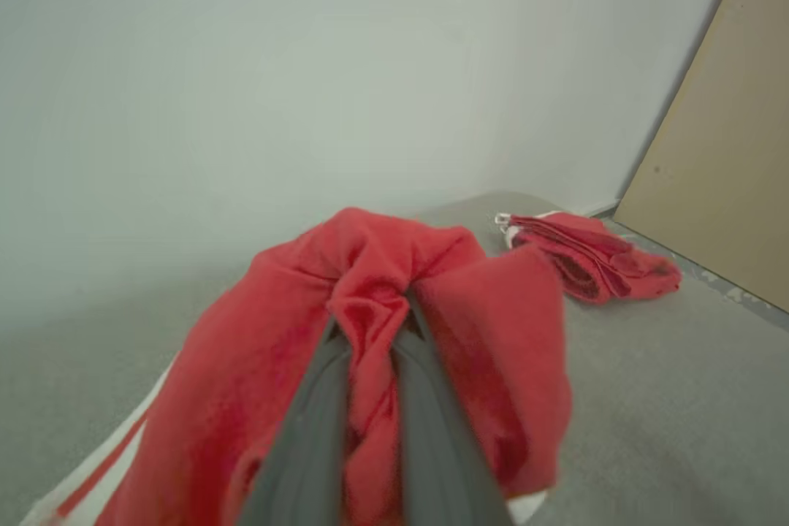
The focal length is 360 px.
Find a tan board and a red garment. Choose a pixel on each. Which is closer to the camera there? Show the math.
Tan board: at (730, 196), depth ≈ 90.4 cm
Red garment: at (607, 269), depth ≈ 32.8 cm
Depths: 32.8 < 90.4
Closer to the camera: red garment
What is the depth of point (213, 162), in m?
0.428
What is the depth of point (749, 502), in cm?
21.8
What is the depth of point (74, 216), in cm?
37.7
